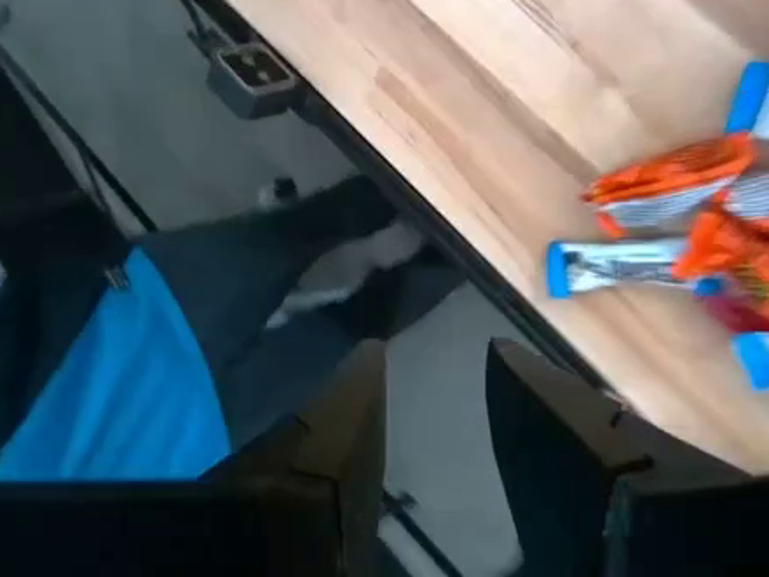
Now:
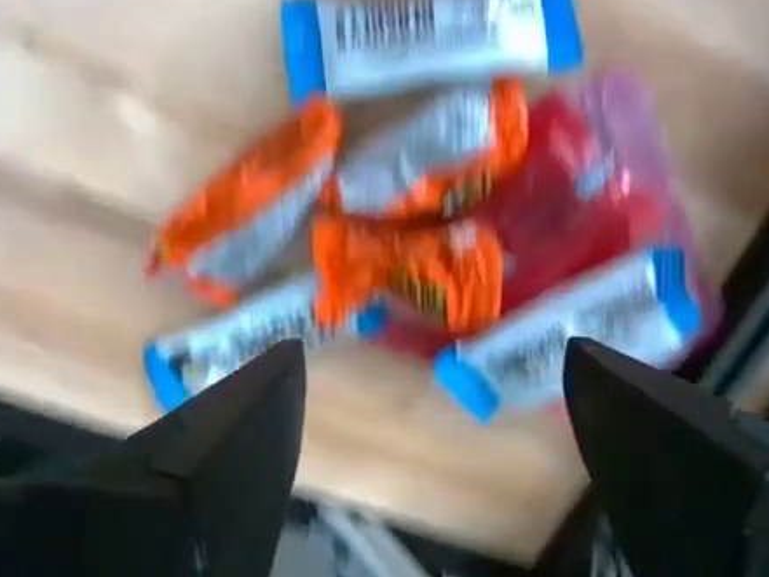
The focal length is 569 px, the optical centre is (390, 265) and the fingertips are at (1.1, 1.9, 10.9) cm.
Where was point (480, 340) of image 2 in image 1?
out of view
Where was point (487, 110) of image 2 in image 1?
out of view
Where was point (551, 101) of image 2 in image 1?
out of view
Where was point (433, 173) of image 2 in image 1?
out of view
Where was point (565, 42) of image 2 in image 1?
out of view
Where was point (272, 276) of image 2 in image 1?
[655, 234]
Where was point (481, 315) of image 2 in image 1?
out of view
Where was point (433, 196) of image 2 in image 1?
out of view
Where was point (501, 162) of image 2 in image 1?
out of view
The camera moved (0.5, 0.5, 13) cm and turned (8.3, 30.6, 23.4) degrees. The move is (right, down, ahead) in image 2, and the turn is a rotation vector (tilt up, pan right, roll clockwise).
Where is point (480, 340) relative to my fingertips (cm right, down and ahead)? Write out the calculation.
Same point in image 1: out of view, so can't triangulate
Estimated depth ≈ 20.1 cm
Right of the camera = (x − centre x) × depth / focal length = (480 − 390) × 20.1 / 569 = 3.2 cm
Down from the camera = (y − centre y) × depth / focal length = (340 − 265) × 20.1 / 569 = 2.6 cm
From the fingertips = (right, down, depth) − fingertips = (3.2, 2.6, 20.1) − (1.1, 1.9, 10.9) = (2.1, 0.7, 9.2) cm
If I closed now, would that point be between the fingertips? no
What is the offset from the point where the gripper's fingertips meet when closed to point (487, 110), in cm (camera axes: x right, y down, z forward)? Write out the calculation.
Same point in image 1: out of view, so can't triangulate
Estimated depth ≈ 17.9 cm
Right of the camera = (x − centre x) × depth / focal length = (487 − 390) × 17.9 / 569 = 3.1 cm
Down from the camera = (y − centre y) × depth / focal length = (110 − 265) × 17.9 / 569 = -4.9 cm
From the fingertips = (right, down, depth) − fingertips = (3.1, -4.9, 17.9) − (1.1, 1.9, 10.9) = (2.0, -6.8, 7.0) cm
If I closed now, would that point be between the fingertips? no
